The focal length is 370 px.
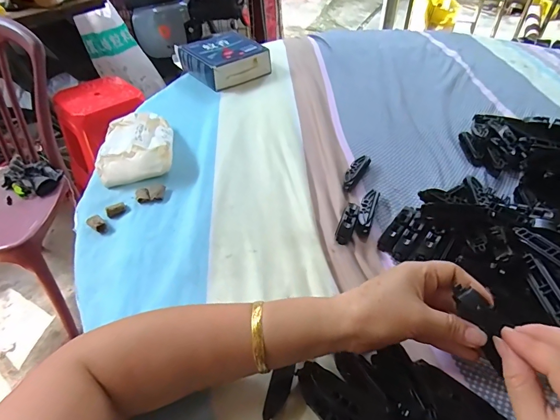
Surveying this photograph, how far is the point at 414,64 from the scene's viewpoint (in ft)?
2.725

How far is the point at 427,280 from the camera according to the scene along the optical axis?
0.291 metres

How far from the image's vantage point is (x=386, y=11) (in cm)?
237.3

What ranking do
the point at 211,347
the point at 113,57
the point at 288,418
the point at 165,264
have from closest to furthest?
the point at 211,347 → the point at 288,418 → the point at 165,264 → the point at 113,57

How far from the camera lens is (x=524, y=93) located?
743mm

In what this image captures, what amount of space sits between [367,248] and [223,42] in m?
0.595

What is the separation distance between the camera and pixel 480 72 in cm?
80.6

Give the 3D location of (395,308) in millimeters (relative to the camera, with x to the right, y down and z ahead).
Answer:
(83, 71, 266)

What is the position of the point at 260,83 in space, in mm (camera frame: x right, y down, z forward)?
(-39, -262, 767)

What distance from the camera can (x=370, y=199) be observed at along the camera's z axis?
48.2cm

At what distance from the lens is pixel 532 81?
0.782 meters

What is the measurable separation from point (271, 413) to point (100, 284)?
0.784ft

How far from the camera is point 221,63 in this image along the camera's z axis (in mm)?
727

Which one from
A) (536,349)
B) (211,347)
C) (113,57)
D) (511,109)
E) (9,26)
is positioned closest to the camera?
(536,349)

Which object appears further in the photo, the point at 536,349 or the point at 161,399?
the point at 161,399

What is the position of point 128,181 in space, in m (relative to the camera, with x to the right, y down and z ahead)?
(-0.216, -0.041, 0.529)

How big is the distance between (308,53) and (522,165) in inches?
21.42

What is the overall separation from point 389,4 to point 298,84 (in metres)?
2.035

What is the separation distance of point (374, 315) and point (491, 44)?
0.945 metres

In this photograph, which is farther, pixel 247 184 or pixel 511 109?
pixel 511 109

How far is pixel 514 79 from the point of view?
79.0cm

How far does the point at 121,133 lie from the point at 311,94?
1.154ft

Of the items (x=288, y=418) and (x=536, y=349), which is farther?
(x=288, y=418)
